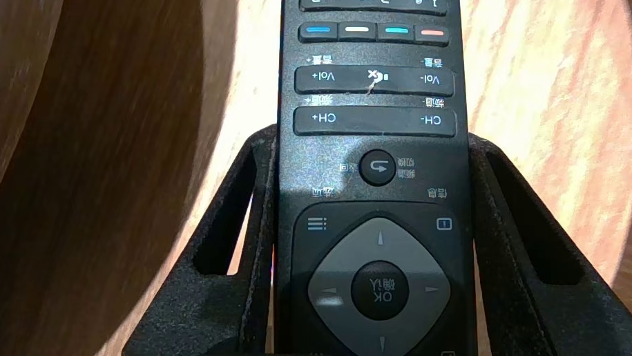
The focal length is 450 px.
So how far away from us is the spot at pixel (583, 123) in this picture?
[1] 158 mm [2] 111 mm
[1] 158 mm
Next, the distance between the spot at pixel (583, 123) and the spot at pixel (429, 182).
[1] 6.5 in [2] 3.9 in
[2] 3.9 in
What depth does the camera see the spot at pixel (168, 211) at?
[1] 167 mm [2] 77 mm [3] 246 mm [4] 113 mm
[1] 167 mm
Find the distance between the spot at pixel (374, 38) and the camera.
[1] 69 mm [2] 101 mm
[2] 101 mm
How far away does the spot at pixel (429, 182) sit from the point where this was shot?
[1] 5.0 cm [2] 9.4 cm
[2] 9.4 cm
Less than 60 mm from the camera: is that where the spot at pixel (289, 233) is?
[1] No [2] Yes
[1] No
